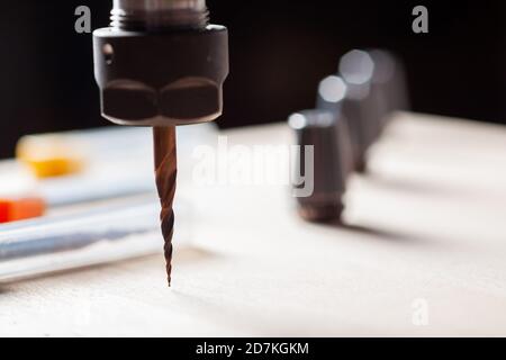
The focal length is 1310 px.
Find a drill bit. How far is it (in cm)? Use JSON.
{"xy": [165, 185], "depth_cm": 17.8}
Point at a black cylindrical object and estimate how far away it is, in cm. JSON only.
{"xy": [322, 163], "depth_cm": 22.2}
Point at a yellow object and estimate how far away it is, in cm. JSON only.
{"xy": [50, 155], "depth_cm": 25.4}
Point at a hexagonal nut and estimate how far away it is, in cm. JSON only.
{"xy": [162, 102], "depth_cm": 17.1}
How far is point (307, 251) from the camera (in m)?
0.206
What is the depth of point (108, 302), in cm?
18.5
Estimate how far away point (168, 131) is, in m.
0.177
